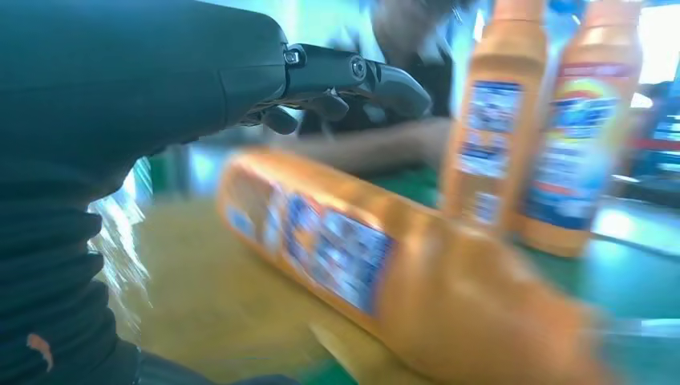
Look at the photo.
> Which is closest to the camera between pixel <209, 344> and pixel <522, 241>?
Pixel <209, 344>
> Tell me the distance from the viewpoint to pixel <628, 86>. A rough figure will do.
Approx. 34 cm
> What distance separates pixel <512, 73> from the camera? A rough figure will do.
Approx. 36 cm
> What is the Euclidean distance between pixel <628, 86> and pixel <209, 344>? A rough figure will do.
Approx. 44 cm
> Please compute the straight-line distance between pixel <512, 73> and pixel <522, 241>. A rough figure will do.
Approx. 20 cm
